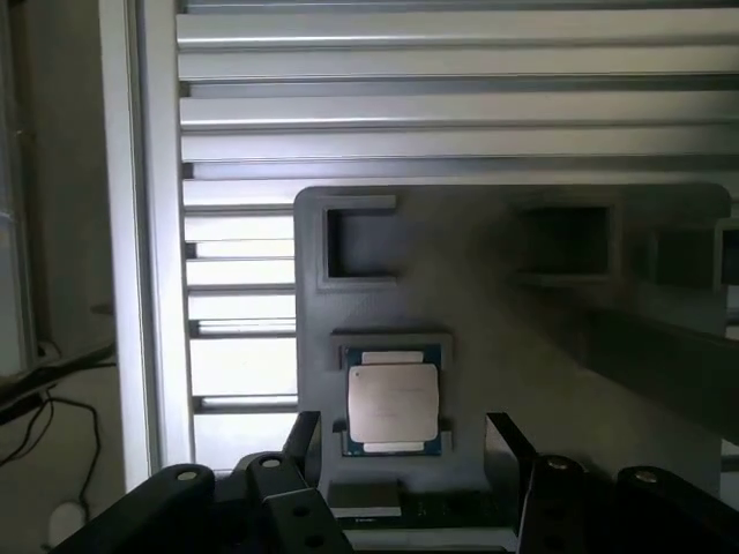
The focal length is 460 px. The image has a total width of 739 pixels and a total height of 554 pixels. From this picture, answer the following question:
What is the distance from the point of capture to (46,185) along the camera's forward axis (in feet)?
3.36

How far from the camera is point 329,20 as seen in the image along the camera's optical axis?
0.720 feet

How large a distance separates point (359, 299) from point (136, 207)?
120 millimetres

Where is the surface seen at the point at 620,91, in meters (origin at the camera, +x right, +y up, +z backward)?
(0.125, 0.094, -0.223)

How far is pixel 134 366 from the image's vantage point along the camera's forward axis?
0.23 metres

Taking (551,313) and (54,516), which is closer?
(551,313)

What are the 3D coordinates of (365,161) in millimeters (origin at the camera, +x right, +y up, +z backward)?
(-2, 60, -225)

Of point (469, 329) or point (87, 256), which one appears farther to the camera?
point (87, 256)

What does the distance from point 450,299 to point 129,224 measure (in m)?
0.16

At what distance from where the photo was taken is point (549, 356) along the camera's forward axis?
226 mm

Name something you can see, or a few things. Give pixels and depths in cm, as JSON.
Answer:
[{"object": "holder", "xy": [520, 347], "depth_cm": 22.5}, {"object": "cpu", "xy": [393, 399], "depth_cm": 21.0}]

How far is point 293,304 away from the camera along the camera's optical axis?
0.747ft

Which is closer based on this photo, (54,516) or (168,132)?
(168,132)

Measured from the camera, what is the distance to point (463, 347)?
0.23 m

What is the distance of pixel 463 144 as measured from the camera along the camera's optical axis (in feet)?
0.73

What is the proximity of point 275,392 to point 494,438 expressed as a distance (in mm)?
130

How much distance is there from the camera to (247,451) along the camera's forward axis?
0.768ft

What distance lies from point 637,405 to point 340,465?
15.4cm
